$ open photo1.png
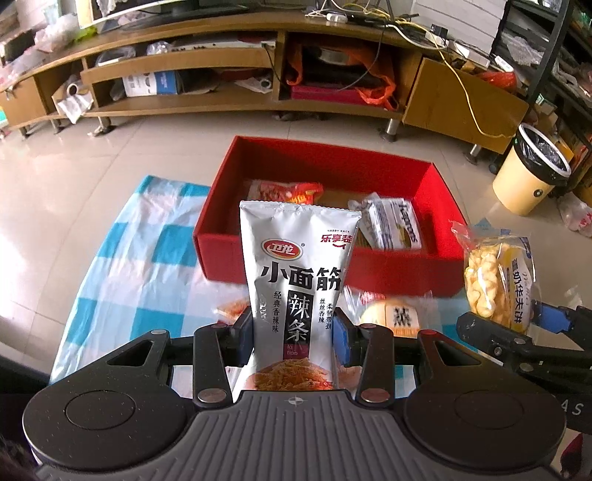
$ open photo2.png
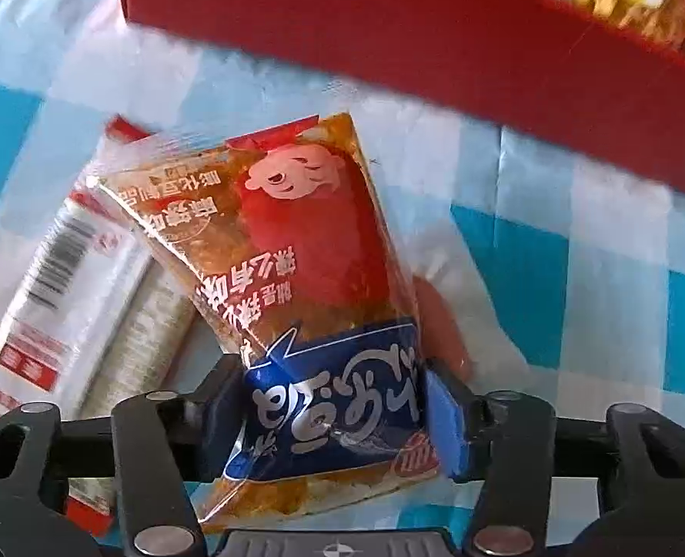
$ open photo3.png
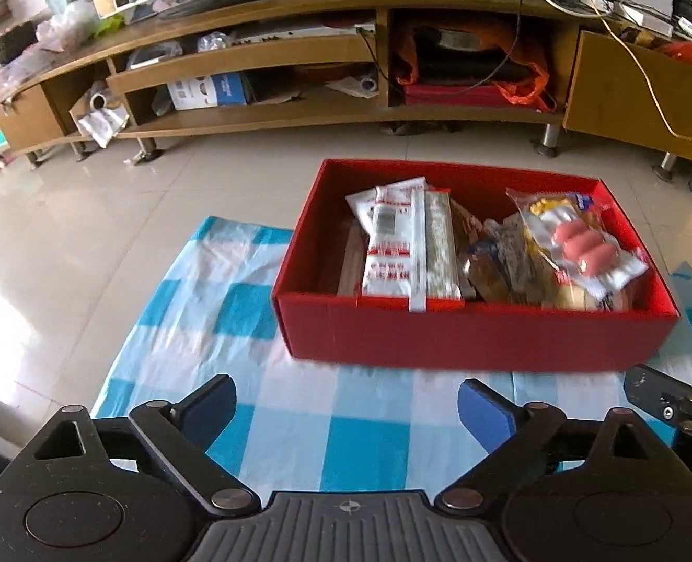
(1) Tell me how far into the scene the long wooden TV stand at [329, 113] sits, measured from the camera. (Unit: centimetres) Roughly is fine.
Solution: 82 centimeters.
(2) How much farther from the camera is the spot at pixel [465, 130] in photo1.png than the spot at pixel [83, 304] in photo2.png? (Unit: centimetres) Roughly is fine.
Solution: 55 centimeters.
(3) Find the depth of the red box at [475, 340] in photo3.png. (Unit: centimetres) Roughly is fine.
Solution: 24 centimeters.
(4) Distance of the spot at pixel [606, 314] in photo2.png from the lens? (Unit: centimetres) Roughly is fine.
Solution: 22 centimeters.
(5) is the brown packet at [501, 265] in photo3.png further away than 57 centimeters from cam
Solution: No.
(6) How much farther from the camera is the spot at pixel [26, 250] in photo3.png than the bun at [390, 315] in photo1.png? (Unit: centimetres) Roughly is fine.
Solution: 64 centimeters.
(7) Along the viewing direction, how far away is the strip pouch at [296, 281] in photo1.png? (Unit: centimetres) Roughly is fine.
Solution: 14 centimeters.
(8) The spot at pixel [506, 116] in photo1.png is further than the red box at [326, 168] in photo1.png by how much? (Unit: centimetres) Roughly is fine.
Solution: 26 centimeters.
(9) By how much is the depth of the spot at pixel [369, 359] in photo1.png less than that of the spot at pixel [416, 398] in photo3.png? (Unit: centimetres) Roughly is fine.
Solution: 18 centimeters.
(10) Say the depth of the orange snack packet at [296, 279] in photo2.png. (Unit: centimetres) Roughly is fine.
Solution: 14 centimeters.
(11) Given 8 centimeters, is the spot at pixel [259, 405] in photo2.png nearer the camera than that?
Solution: No.
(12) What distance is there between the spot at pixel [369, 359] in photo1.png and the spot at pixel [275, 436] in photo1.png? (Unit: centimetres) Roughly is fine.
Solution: 4 centimeters.
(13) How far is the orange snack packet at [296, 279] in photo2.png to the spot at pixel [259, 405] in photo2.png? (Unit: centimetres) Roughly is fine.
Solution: 3 centimeters.
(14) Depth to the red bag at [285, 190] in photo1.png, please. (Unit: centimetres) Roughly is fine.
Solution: 31 centimeters.
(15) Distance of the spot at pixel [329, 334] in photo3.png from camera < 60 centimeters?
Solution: Yes.
